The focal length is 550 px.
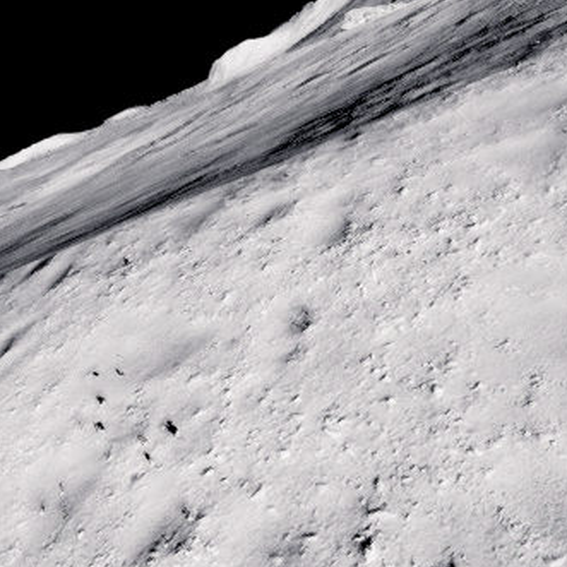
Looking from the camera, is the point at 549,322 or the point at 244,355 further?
the point at 244,355

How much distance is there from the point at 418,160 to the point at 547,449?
4335mm

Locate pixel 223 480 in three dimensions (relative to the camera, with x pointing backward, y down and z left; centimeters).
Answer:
(-416, 156, 48)

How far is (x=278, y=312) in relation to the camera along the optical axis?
560 centimetres

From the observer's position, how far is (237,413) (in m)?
4.72

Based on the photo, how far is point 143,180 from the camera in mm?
15581

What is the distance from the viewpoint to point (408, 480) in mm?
3648

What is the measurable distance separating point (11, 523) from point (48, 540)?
538 millimetres

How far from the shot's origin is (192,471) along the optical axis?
434cm

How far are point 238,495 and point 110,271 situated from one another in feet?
14.1

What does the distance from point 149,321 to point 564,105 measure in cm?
551

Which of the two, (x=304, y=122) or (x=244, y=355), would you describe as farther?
(x=304, y=122)

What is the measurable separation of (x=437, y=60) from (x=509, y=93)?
5.32 metres

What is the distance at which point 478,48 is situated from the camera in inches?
477

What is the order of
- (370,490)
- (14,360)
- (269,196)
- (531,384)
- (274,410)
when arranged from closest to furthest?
1. (370,490)
2. (531,384)
3. (274,410)
4. (14,360)
5. (269,196)

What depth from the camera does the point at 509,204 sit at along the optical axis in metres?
5.75

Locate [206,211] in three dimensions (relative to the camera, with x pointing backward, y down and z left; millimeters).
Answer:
(-7758, -980, 1116)

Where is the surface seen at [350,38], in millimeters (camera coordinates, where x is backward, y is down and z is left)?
(-24331, -9968, -2574)

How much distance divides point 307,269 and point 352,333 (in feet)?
3.84

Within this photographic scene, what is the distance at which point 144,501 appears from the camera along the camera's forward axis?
4263 millimetres

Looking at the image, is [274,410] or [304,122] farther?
[304,122]

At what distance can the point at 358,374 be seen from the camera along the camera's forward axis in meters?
4.60

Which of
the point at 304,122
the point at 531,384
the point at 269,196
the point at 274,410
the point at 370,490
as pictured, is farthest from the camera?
the point at 304,122
